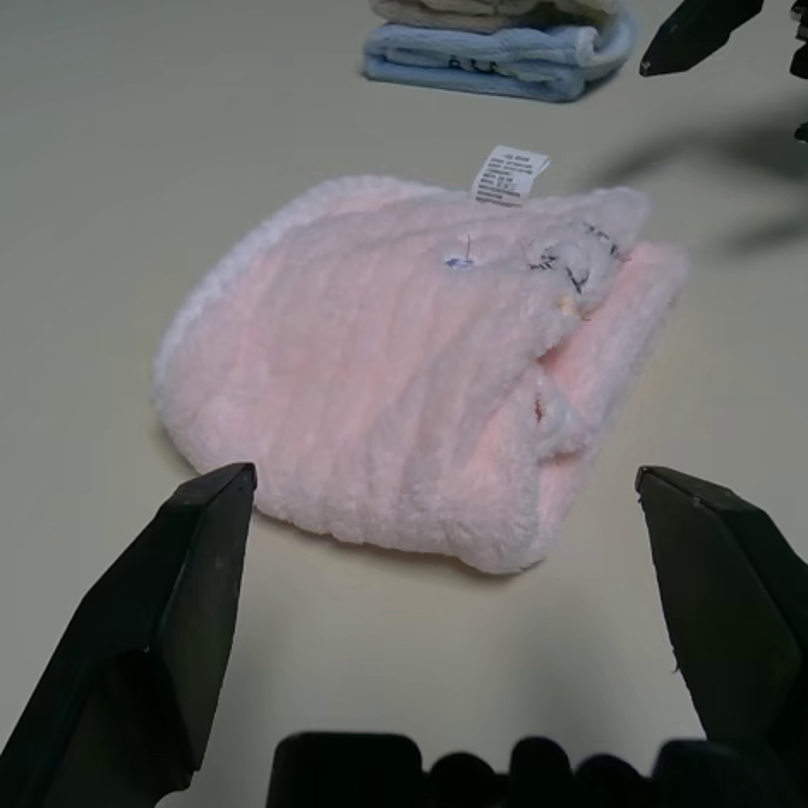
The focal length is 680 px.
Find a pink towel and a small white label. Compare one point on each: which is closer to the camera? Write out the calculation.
Pink towel: pixel (419, 352), depth ~ 21.3 cm
Small white label: pixel (510, 170), depth ~ 27.6 cm
Comparison: 21.3 < 27.6
Closer to the camera: pink towel
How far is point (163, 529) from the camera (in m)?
0.093
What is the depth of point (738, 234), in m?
0.301
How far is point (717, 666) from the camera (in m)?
0.092
